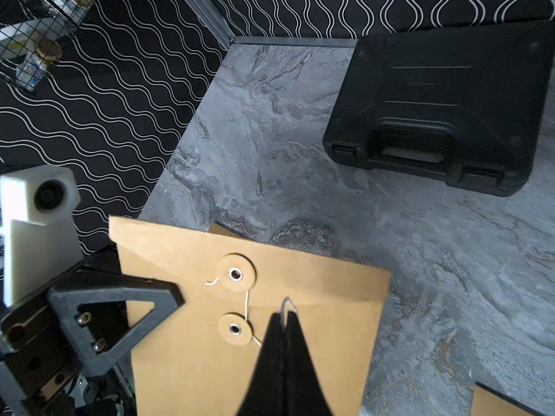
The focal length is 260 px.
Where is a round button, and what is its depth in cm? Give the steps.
Location: (234, 329)
Edge pixels: (222, 316), (247, 343)
Size in the image = √((247 − 222)² + (343 − 316)²) = 37 px
Physical size ≈ 2.3 cm
Depth = focal length × physical size ÷ size in the image = 260 × 2.3 ÷ 37 = 16.2 cm
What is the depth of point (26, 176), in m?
0.158
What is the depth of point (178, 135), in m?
0.727
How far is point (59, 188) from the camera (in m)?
0.176
